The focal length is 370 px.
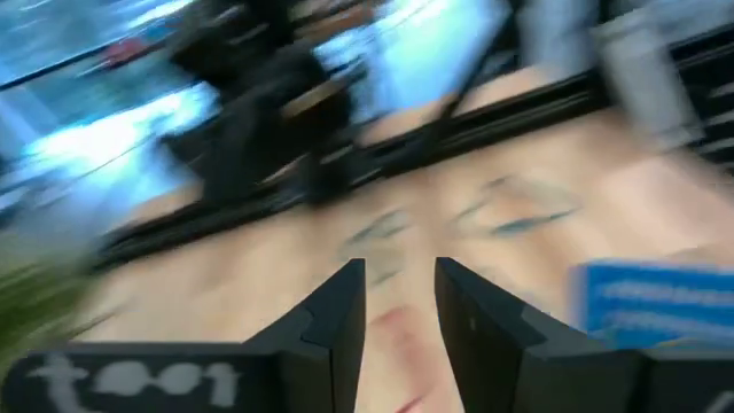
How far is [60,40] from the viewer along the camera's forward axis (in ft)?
7.914

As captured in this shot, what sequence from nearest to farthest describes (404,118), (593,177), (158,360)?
1. (158,360)
2. (593,177)
3. (404,118)

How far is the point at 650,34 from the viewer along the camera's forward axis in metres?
0.395

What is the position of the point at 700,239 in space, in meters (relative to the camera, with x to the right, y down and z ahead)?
(0.262, 0.023, 0.291)

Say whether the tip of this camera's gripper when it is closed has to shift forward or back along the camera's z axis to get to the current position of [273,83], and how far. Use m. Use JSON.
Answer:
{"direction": "forward", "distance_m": 0.148}

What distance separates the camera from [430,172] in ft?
1.588

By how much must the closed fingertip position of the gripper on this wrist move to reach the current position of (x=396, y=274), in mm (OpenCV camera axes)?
(16, 44, 258)

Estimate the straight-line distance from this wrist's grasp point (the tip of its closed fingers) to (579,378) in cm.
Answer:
6.6

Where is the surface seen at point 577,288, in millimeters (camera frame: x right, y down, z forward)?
(165, 62, 293)

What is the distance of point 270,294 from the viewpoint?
40.4 centimetres

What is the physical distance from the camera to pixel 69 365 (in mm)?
34

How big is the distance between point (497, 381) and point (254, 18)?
30.1 cm

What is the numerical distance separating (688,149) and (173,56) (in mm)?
476

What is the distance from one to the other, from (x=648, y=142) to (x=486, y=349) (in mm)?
437

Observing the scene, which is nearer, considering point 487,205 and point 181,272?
point 487,205

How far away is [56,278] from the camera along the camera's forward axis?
0.280 m

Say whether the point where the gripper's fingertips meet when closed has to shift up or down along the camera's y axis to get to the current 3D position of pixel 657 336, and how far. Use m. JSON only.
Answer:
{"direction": "down", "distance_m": 0.064}

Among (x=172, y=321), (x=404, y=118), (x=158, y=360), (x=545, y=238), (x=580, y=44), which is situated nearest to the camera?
(x=158, y=360)

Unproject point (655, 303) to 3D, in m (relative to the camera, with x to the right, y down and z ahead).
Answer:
(0.186, 0.060, 0.238)

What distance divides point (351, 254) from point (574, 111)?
0.338 metres

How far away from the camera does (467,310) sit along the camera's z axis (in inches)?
3.13

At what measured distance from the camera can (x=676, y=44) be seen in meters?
0.490

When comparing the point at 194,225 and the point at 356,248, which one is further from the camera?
the point at 194,225

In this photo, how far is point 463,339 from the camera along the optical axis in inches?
3.26

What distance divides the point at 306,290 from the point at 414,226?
0.135 metres

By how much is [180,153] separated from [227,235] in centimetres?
24.5
